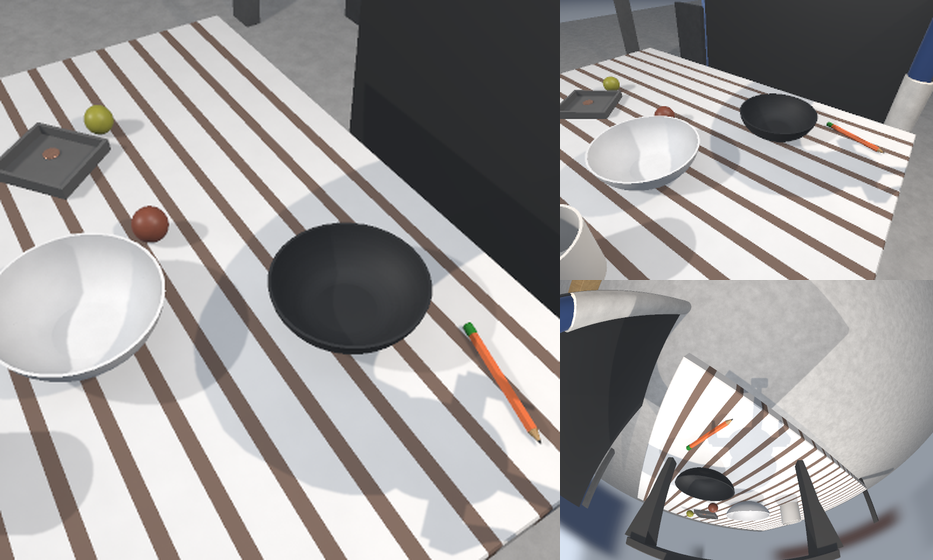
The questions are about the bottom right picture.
The distance between the lens and the point at (697, 372) is 20.7 cm.
The distance from the pencil at (709, 434) to the ball at (712, 507) is 40.2 cm.
Of the bowl at (705, 484) and the pencil at (709, 434), the more remote from the camera is the bowl.
In the real scene, the mug at (790, 513) and the bowl at (705, 484) are separated by 37.8 cm, point to point.
A string stretched from the point at (709, 502) to the point at (907, 396) would measure 225.4 cm.
From the viewpoint of this photo, the mug at (790, 513) is 50.6 cm away.
Between the ball at (712, 507) and the point at (736, 295), the lens is nearest to the ball at (712, 507).
Comparing the point at (792, 317) and the point at (709, 502), the more distant object is the point at (792, 317).
